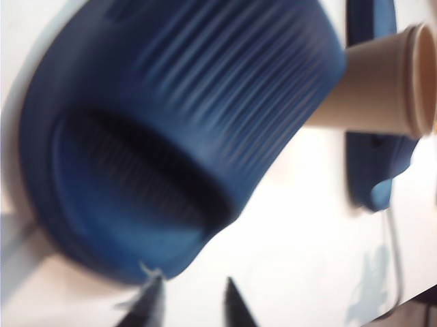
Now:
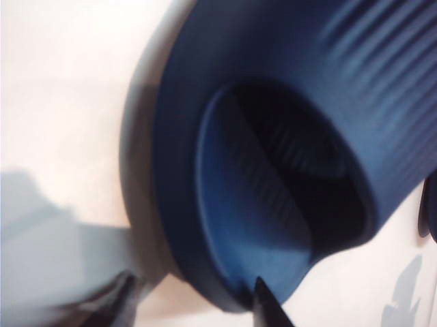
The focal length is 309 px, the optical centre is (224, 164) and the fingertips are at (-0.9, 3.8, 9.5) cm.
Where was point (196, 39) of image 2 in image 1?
[48, 76]
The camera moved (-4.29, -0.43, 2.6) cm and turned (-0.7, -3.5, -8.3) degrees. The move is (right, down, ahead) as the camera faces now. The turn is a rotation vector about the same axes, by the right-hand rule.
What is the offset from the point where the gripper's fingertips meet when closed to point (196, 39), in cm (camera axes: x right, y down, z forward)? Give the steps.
Same point in image 1: (48, 76)
Lens distortion: small
With the camera's turn undone = (48, 76) rotated by (0.7, 3.5, 8.3) degrees = (86, 52)
Shift in x = 86 - 196 = -110 px
Pixels from centre = 86 - 224 = -138 px
Depth = (focal length * move right - pixels from centre * move ahead) / shift = (309 * (-4.29) - (-138) * 2.6) / (-110) = (-1325.61 - (-358.8)) / (-110) = -966.81 / (-110) = 8.8 cm
Right of the camera = (x - centre x) * depth / focal length = (196 - 224) * 8.8 / 309 = -0.8 cm
Down from the camera = (y - centre y) * depth / focal length = (39 - 164) * 8.8 / 309 = -3.6 cm
Offset = (right, down, depth) - fingertips = (-0.8, -3.6, 8.8) - (-0.9, 3.8, 9.5) = (0.1, -7.4, -0.7) cm
Between the fingers? no
